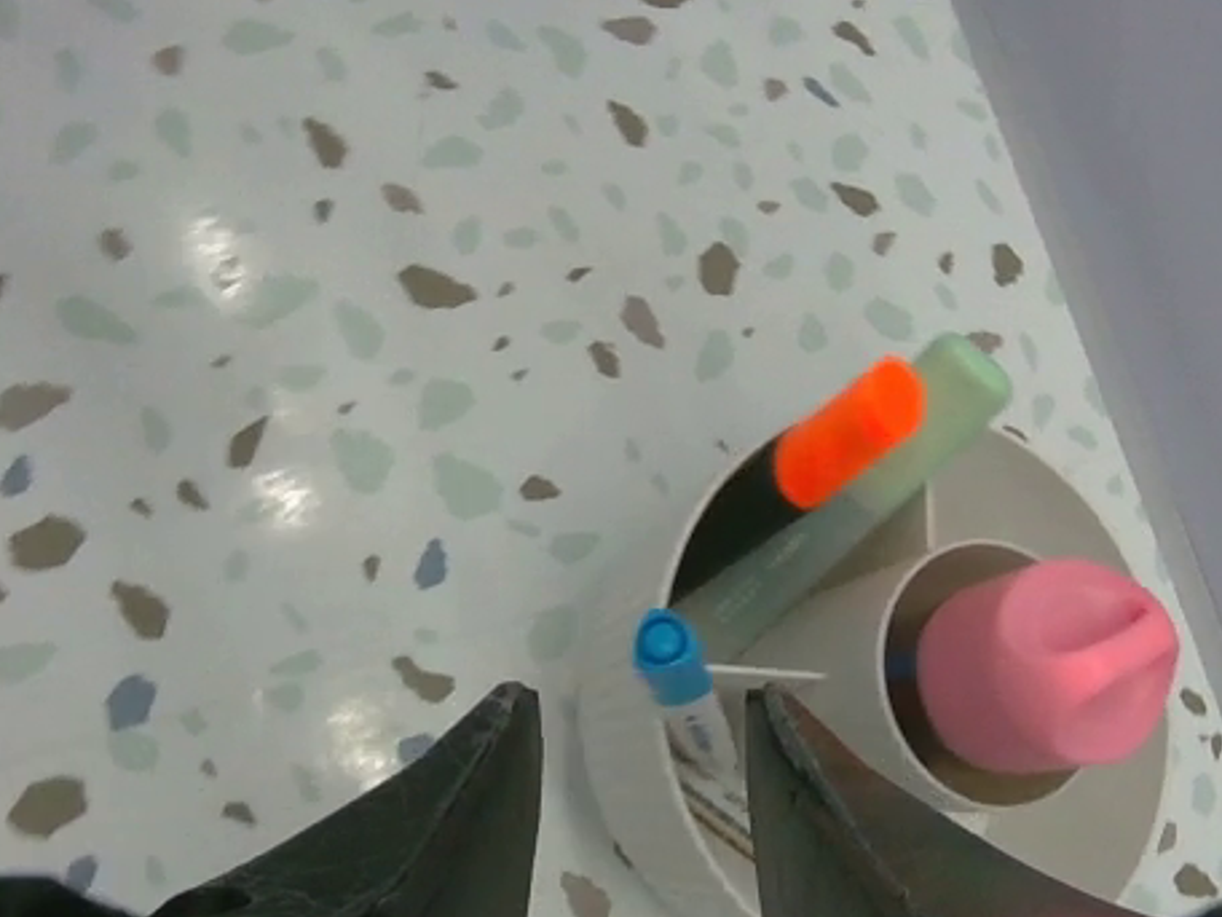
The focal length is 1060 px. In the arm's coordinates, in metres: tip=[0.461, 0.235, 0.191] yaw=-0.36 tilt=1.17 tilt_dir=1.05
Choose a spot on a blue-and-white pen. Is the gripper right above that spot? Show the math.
Blue-and-white pen: at (665, 647)
Spot straight below the gripper: (441, 790)
Gap right in the image ≈ 0.017 m
Gap up in the image ≈ 0.016 m
Image right, in the arm's axes = (cos(yaw), sin(yaw)) = (cos(-0.36), sin(-0.36)) = (0.936, -0.352)
Image up, in the arm's axes = (-sin(yaw), cos(yaw)) = (0.352, 0.936)
Move = gap right × image right + gap up × image up = 0.017 × (0.936, -0.352) + 0.016 × (0.352, 0.936) = (0.022, 0.009) m
New position = tip + move = (0.461, 0.235) + (0.022, 0.009) = (0.483, 0.244) m
Distance to move = √(0.022² + 0.009²) = 0.024 m
Lined up (within 0.02 m)? 0.024 ≥ 0.02, so no
